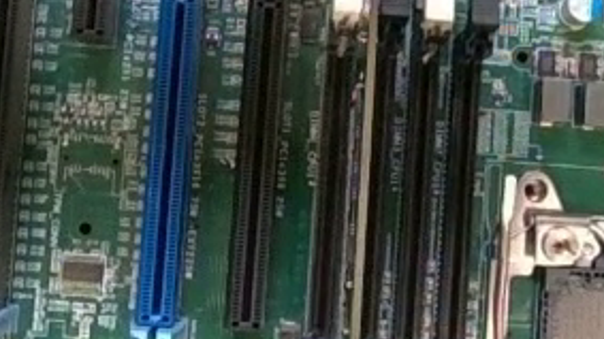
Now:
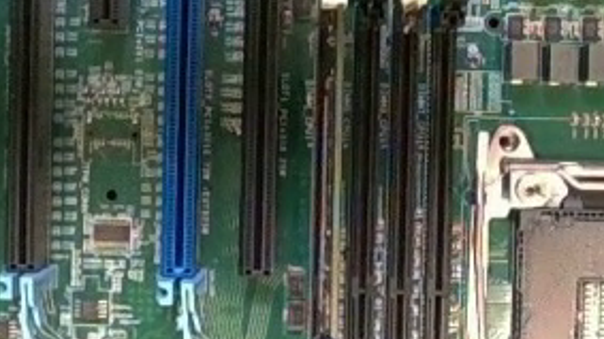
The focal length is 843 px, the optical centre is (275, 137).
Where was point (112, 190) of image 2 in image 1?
[85, 223]
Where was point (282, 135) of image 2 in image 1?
[281, 170]
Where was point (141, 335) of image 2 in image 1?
out of view
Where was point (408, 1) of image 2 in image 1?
[431, 24]
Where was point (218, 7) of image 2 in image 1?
[217, 24]
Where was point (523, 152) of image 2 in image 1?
[551, 203]
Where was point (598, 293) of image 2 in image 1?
out of view
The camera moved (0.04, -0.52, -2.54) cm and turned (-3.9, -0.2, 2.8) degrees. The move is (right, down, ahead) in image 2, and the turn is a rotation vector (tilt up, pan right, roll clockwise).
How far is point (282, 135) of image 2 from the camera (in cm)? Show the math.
Match in image 1: (281, 170)
Lens distortion: small
Without the rotation = (281, 170) rotated by (3.9, 0.2, -2.8) degrees = (284, 112)
Parallax in y = 112 − 135 = -23 px
Pixels from centre = 112 − 137 = -25 px
Depth = (focal length × move down − pixels from centre × move ahead) ÷ parallax = (843 × (-0.52) − (-25) × (-2.54)) ÷ (-23) = (-438.36 − 63.5) ÷ (-23) = -501.86 ÷ (-23) = 21.8 cm
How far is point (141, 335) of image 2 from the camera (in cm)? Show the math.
Match in image 1: out of view, so can't triangulate
Depth ≈ 22.8 cm
